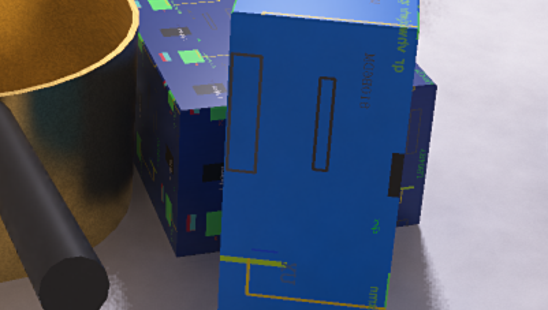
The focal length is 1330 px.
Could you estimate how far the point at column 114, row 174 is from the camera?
62.2 cm

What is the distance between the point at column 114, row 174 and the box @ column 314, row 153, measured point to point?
16.0 cm

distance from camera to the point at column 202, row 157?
59.8 cm

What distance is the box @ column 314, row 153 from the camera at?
48.9 cm

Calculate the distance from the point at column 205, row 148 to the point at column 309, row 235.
10.5 cm

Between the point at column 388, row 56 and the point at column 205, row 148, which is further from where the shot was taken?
The point at column 205, row 148

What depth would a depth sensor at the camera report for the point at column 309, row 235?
50.8 cm

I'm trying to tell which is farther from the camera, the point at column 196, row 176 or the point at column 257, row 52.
The point at column 196, row 176

